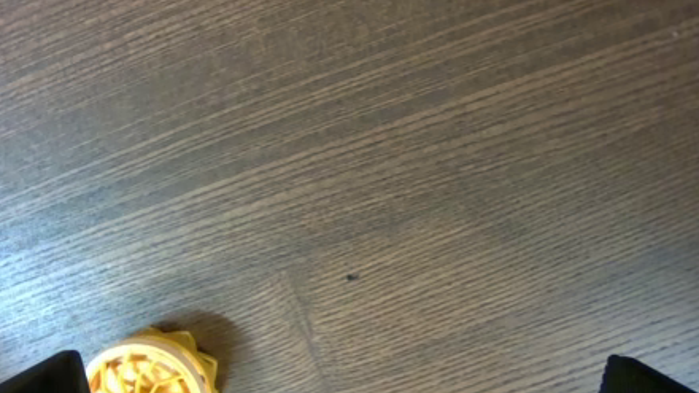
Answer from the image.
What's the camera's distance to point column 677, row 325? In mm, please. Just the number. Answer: 213
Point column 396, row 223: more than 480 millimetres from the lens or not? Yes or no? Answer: No.
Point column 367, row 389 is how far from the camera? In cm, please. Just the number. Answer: 22
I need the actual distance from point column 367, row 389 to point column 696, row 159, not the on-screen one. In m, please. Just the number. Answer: 0.17
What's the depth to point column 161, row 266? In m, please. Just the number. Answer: 0.22
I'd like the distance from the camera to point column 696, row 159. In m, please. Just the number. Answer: 0.21
